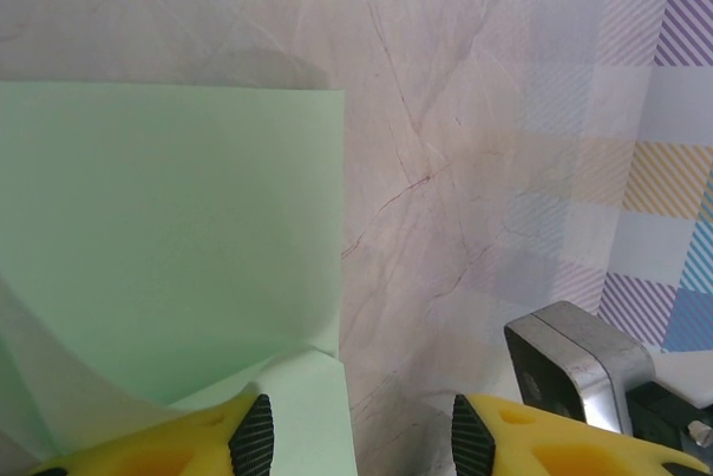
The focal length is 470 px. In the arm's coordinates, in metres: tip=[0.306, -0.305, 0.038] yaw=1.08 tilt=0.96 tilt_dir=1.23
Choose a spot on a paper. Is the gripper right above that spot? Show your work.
Paper: pixel (163, 217)
Where the gripper would land: (292, 385)
Gap right in the image ≈ -0.024 m
Gap up in the image ≈ 0.044 m
Image right, in the arm's axes = (cos(yaw), sin(yaw)) = (cos(1.08), sin(1.08)) = (0.471, 0.882)
Image up, in the arm's axes = (-sin(yaw), cos(yaw)) = (-0.882, 0.471)
Move = gap right × image right + gap up × image up = -0.024 × (0.471, 0.882) + 0.044 × (-0.882, 0.471) = (-0.050, 0.000) m
Target = tip + move = (0.306, -0.305) + (-0.050, 0.000) = (0.256, -0.305) m
Length of the move = √((-0.050)² + 0.000²) = 0.050 m
Lined up (within 0.02 m)? 0.050 ≥ 0.02, so no
